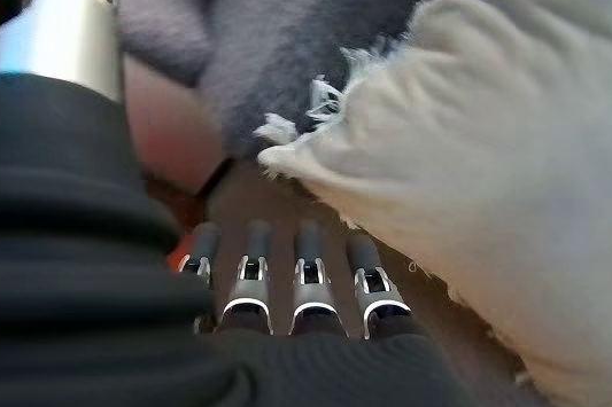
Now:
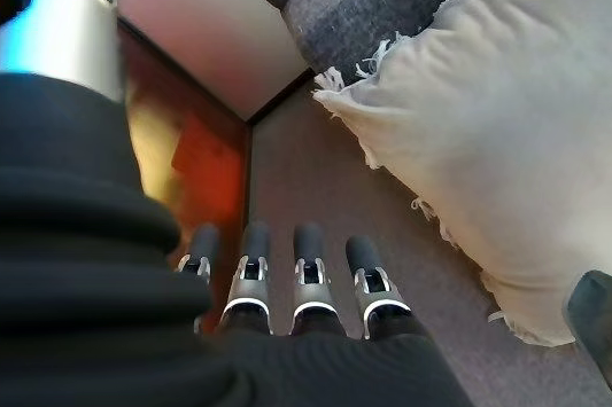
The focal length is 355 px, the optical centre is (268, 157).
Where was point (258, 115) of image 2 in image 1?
[207, 183]
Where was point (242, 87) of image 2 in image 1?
[183, 157]
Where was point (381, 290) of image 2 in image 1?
on the gripper
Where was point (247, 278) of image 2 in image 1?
on the gripper
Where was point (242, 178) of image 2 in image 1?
hidden
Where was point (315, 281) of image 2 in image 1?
on the gripper
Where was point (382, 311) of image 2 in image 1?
on the gripper
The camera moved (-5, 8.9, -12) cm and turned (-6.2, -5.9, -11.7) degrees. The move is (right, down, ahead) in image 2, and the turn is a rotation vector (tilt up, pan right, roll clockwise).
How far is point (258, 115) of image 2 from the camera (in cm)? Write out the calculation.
In image 1: (207, 183)
Lens distortion: small
With the camera's turn undone = (207, 183) rotated by (6.2, 5.9, 11.7) degrees = (244, 136)
Parallax in y = 136 - 115 = 21 px
Pixels from centre = 136 - 157 = -21 px
Depth = (focal length * move down - pixels from centre * move ahead) / parallax = (355 * 8.9 - (-21) * (-12)) / 21 = (3159.5 - 252) / 21 = 2907.5 / 21 = 138.5 cm
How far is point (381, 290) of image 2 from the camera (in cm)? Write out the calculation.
In image 1: it moves with the camera, so can't triangulate
Depth ~ 12.3 cm
